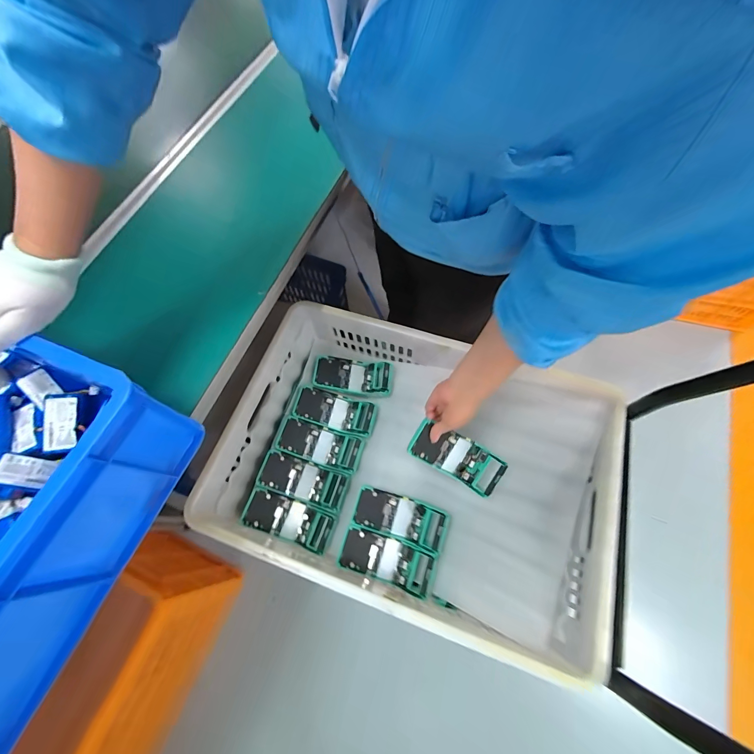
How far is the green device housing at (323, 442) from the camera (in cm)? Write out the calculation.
Endpoints: (277, 433), (360, 457)
Physical size ≈ 18.2 cm
Size in pixels = √((360 − 277)² + (457 − 433)²) = 86 px
Focal length ≈ 340 px
Distance = focal length × physical size / size in pixels = 340 × 18.2 / 86 = 72.0 cm
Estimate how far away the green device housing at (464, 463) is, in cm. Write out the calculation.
Endpoints: (414, 433), (498, 482)
Physical size ≈ 17.5 cm
Size in pixels = √((498 − 414)² + (482 − 433)²) = 97 px
Distance = focal length × physical size / size in pixels = 340 × 17.5 / 97 = 61.3 cm
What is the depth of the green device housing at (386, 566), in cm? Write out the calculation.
Endpoints: (343, 542), (432, 578)
Physical size ≈ 17.4 cm
Size in pixels = √((432 − 343)² + (578 − 542)²) = 96 px
Distance = focal length × physical size / size in pixels = 340 × 17.4 / 96 = 61.6 cm
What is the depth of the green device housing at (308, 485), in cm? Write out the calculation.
Endpoints: (261, 465), (345, 496)
Physical size ≈ 18.1 cm
Size in pixels = √((345 − 261)² + (496 − 465)²) = 90 px
Distance = focal length × physical size / size in pixels = 340 × 18.1 / 90 = 68.4 cm
